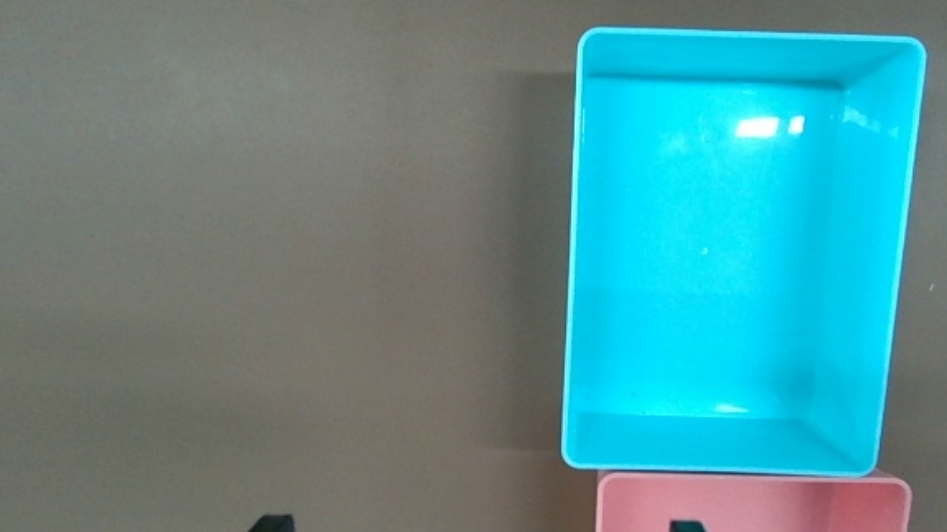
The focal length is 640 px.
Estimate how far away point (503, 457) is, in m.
0.592
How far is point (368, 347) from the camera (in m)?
0.579
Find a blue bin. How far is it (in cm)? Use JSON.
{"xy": [742, 160], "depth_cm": 54.8}
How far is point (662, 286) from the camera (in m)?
0.566
